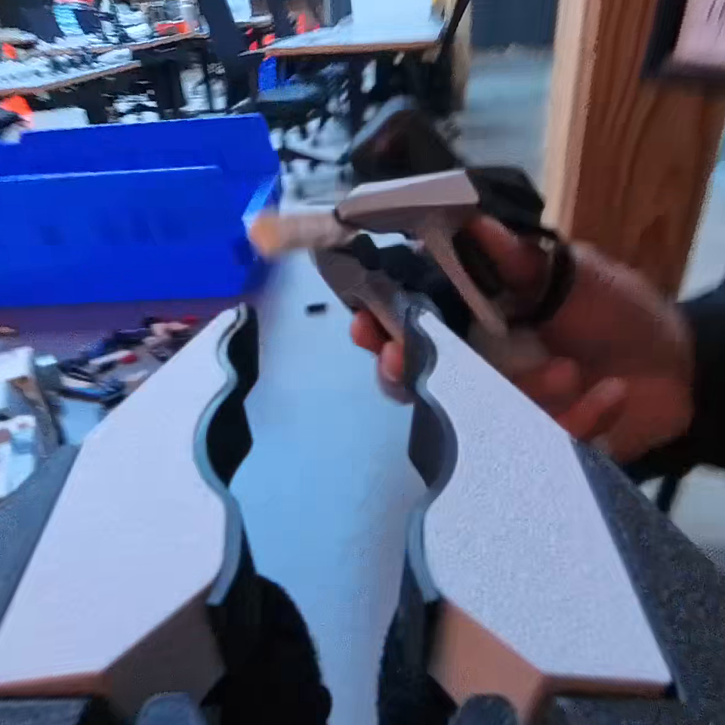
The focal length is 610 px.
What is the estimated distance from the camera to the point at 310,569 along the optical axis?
0.805ft

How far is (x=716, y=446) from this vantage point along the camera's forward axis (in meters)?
0.273

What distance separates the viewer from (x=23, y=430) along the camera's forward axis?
0.755 ft

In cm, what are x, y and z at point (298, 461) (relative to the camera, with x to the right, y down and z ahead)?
(-3.3, 5.0, 30.5)

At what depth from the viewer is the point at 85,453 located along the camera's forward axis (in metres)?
0.090

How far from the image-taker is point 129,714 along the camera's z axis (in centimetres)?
6.2

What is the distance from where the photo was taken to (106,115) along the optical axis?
3.960 m

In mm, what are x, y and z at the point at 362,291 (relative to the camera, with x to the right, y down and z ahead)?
(0, -24, 213)

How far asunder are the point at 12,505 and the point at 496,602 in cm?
6.5

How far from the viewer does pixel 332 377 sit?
371 mm

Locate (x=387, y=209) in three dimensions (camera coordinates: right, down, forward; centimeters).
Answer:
(0.7, -4.5, 18.3)

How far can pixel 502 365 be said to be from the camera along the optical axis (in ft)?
0.802

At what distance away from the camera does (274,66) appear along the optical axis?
11.599 feet
